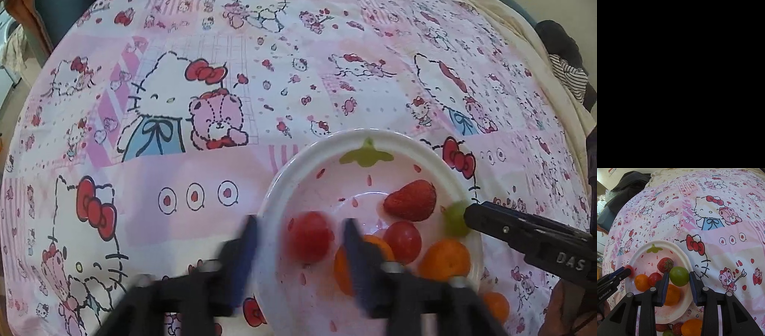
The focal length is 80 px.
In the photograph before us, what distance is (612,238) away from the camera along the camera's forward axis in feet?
0.97

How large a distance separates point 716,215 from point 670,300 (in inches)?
7.83

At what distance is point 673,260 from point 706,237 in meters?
0.09

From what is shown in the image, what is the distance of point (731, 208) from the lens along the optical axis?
0.481 feet

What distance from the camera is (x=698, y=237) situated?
0.14 metres

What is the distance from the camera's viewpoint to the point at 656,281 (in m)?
0.15

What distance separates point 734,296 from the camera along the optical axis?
5.6cm

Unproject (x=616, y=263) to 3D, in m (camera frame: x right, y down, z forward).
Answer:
(-0.252, 0.042, 0.233)

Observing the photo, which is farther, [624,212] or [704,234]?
[624,212]

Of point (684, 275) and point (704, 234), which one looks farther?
point (704, 234)

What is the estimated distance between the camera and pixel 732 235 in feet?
0.42

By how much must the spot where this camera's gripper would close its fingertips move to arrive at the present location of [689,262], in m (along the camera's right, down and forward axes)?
(0.017, -0.021, 0.012)

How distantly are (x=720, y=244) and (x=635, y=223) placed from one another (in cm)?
33.1

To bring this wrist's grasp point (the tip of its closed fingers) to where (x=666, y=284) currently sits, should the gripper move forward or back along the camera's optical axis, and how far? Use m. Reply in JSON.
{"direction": "back", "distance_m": 0.039}

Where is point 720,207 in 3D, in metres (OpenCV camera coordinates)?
(0.100, -0.111, 0.160)

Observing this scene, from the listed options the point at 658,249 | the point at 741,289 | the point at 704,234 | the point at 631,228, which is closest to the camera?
the point at 741,289

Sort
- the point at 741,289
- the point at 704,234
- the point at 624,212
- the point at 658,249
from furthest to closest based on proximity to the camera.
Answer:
the point at 624,212, the point at 658,249, the point at 704,234, the point at 741,289

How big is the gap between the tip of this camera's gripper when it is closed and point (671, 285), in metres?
0.03

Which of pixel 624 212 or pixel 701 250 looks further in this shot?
pixel 624 212

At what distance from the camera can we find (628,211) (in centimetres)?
34.8

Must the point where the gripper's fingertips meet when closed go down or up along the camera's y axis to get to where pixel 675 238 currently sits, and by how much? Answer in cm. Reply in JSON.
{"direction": "up", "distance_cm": 7.1}

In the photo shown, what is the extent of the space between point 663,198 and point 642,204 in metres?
0.15

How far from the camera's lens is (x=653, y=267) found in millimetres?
193

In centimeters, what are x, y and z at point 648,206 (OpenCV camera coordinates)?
(-15.3, -21.8, 31.2)

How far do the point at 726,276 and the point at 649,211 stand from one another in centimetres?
34.5

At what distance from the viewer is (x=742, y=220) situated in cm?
12.4

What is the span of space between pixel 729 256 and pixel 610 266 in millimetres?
407
